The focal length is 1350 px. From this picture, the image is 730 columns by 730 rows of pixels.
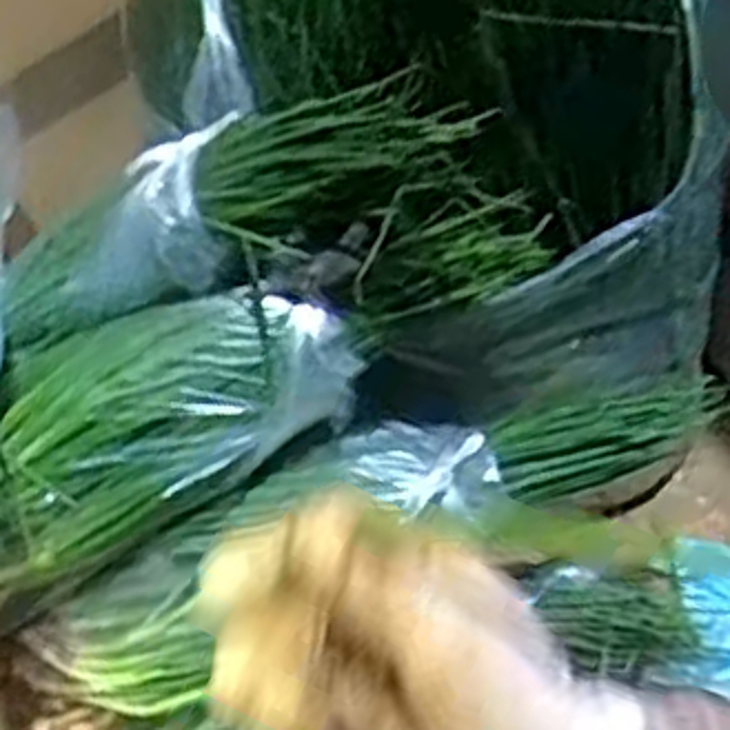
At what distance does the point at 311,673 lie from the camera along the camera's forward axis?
38.3 cm

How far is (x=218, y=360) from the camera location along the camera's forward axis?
94.1 cm

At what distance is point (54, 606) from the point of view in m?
1.003

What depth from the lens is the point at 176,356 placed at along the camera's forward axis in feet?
3.079

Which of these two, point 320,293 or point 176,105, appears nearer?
point 320,293

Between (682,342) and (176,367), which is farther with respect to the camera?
(682,342)

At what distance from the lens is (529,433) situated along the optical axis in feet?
3.220

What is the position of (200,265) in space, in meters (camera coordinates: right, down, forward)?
(-0.113, -0.069, 0.928)

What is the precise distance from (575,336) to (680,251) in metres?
0.098

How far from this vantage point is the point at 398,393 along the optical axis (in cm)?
110.0

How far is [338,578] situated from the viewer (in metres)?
0.392

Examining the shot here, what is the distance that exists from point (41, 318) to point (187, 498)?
17.2 cm

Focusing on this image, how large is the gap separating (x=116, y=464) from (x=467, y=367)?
0.292 metres

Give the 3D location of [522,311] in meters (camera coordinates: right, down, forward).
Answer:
(0.117, -0.039, 1.031)

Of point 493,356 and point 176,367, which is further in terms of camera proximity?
point 493,356

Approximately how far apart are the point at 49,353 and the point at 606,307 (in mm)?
424

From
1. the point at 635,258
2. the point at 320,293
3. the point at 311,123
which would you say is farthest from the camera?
the point at 635,258

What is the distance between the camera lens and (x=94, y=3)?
44.48 inches

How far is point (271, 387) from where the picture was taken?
0.956 m

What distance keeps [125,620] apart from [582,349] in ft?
1.339

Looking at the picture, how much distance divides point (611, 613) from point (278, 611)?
71.9 cm

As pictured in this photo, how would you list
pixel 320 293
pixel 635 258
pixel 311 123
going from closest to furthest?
pixel 311 123 → pixel 320 293 → pixel 635 258

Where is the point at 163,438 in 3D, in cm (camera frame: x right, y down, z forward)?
(-14.4, 5.2, 95.5)
